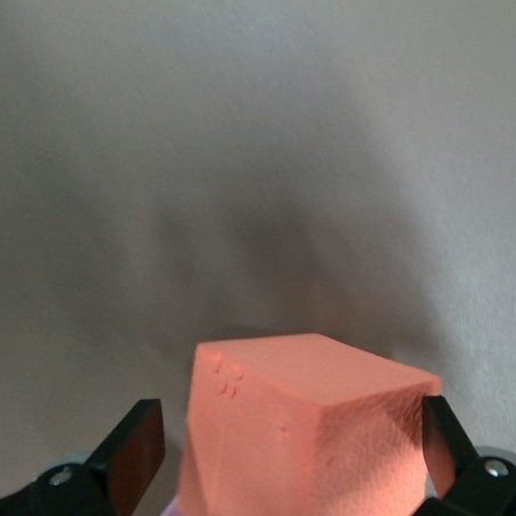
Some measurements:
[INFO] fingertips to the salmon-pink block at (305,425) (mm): 49
